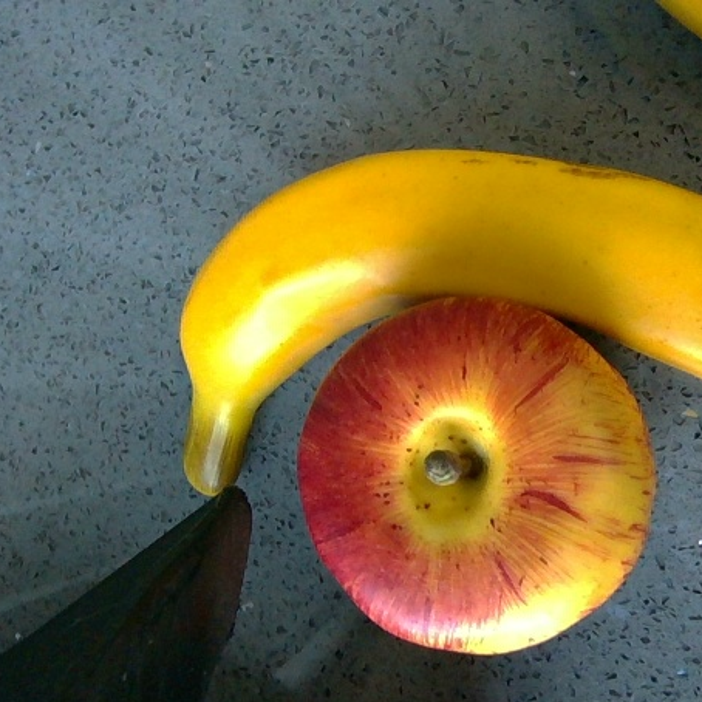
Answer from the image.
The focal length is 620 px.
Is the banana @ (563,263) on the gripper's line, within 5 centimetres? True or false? True.
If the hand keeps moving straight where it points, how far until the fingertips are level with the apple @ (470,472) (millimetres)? 10 millimetres.
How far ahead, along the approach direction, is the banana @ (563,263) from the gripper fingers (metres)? 0.044 metres.
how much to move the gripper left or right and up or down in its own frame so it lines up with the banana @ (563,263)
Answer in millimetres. 17 millimetres to the right, then 27 millimetres up.
